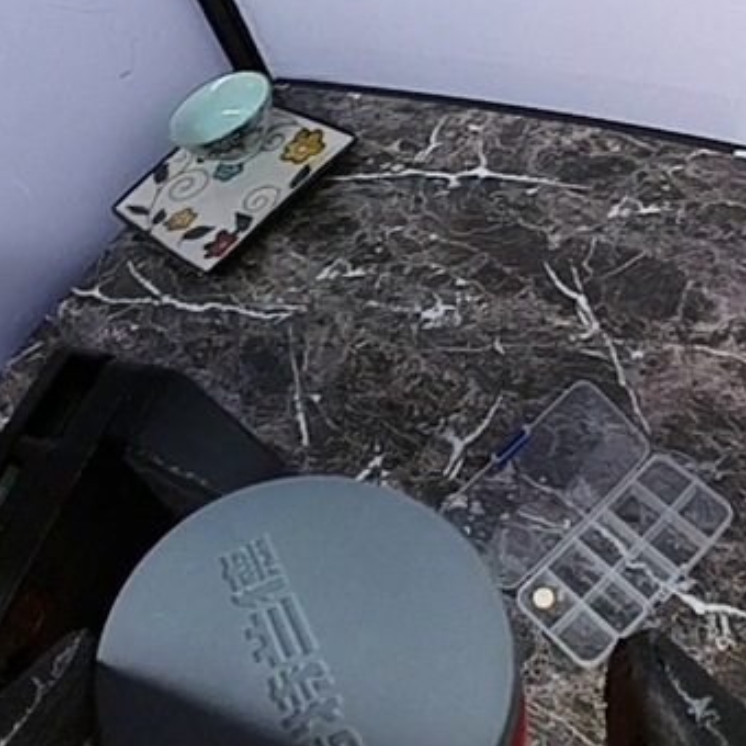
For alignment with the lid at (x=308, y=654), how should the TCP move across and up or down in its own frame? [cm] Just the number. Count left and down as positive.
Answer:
+0.6, -1.5
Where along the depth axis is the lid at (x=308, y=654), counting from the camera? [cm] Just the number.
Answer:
8.0
